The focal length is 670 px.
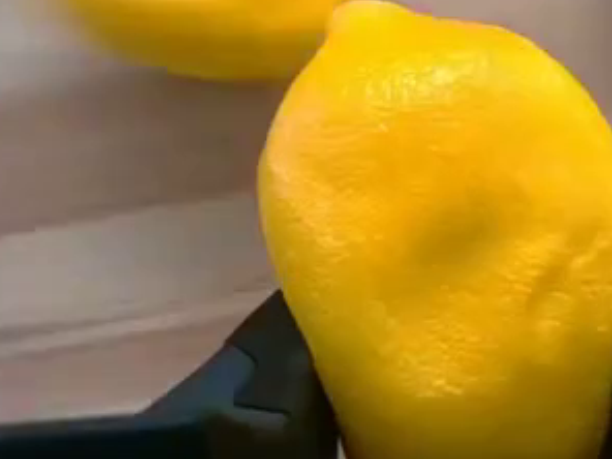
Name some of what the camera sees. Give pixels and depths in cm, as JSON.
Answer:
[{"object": "plump yellow lemon", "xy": [449, 261], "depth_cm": 7.4}]

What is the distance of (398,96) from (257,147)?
0.344 feet

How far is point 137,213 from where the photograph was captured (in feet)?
0.59

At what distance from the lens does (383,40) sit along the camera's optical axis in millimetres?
79

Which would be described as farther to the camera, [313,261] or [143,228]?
[143,228]

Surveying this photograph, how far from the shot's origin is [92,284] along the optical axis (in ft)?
0.59

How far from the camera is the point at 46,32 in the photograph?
7.22 inches

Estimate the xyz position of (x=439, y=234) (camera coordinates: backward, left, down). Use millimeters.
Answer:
(-74, -15, 1)

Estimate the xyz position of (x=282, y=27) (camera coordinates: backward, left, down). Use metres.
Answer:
(-0.140, 0.005, -0.042)

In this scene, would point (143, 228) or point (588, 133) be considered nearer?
point (588, 133)

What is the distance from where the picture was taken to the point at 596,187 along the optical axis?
0.07 metres

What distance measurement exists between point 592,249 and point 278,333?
38mm

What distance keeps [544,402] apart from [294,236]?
3.4cm

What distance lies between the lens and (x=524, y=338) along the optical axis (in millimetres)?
72

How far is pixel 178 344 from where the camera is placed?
17.7 centimetres

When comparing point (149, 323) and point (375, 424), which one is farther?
point (149, 323)

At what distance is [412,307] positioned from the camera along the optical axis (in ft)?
0.24

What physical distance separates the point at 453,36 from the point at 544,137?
1.7cm
